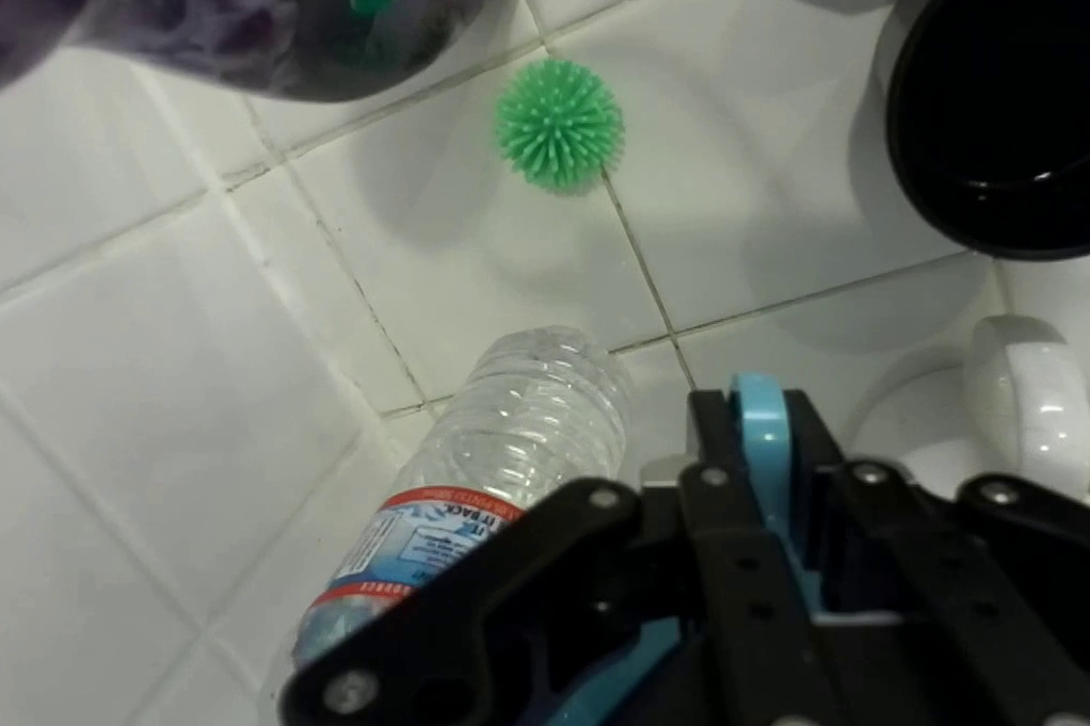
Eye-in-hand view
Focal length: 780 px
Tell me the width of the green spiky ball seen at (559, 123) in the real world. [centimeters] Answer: Roughly 3.9 cm.
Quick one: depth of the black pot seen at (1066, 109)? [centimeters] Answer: Roughly 21.7 cm.
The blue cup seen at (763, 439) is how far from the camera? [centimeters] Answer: Roughly 14.9 cm.
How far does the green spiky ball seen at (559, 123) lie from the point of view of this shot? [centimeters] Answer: Roughly 23.1 cm.
